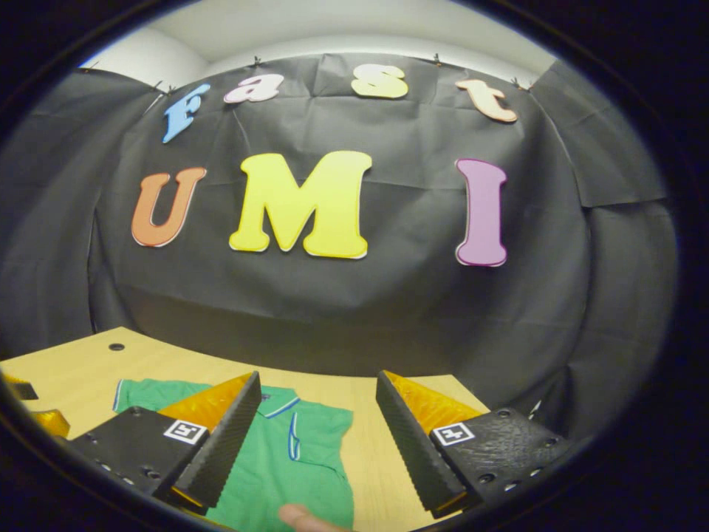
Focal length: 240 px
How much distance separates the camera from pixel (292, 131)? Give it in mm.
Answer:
566
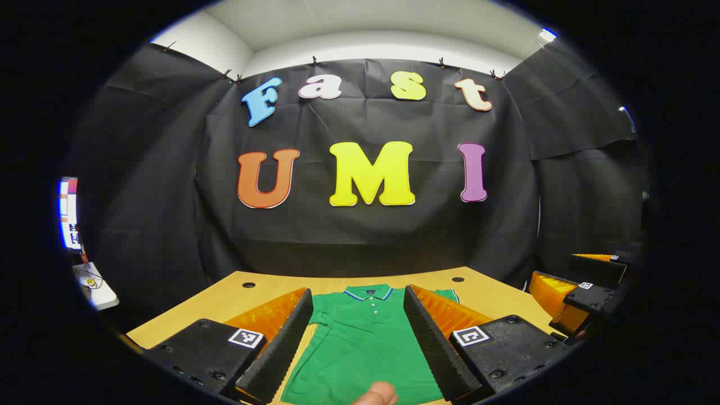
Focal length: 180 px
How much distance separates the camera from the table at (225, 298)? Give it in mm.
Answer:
353
